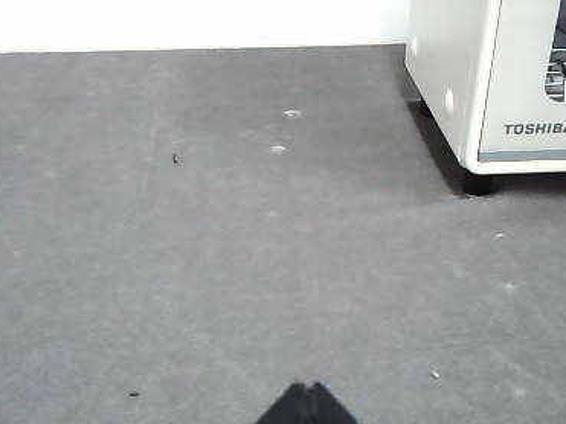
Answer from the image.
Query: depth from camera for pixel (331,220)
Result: 42.9cm
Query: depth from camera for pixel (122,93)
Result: 63.5cm
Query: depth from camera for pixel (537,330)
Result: 33.1cm
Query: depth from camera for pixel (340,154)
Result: 51.5cm
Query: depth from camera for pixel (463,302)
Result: 35.1cm
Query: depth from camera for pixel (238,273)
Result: 37.8cm
